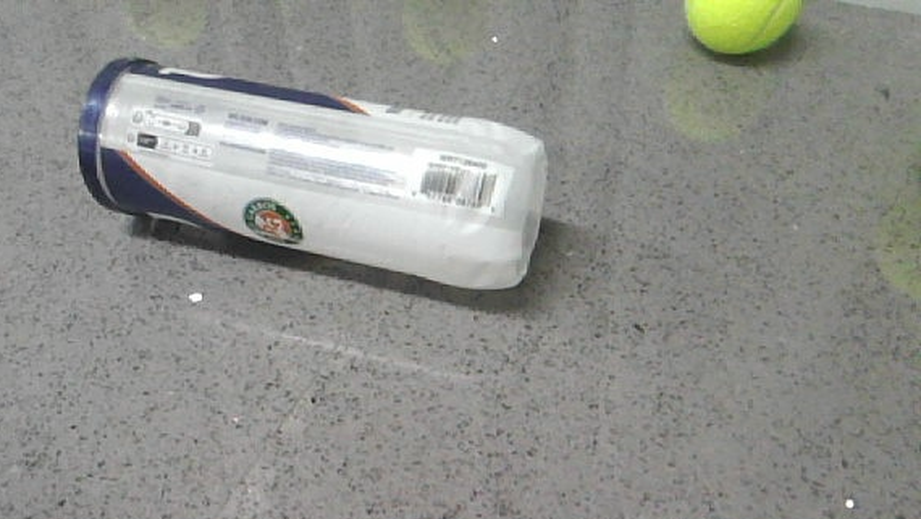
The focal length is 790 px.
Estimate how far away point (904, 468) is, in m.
0.316
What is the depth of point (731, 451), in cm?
32.3
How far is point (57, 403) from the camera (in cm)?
35.1
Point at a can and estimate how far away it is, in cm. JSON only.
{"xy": [401, 189], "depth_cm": 34.2}
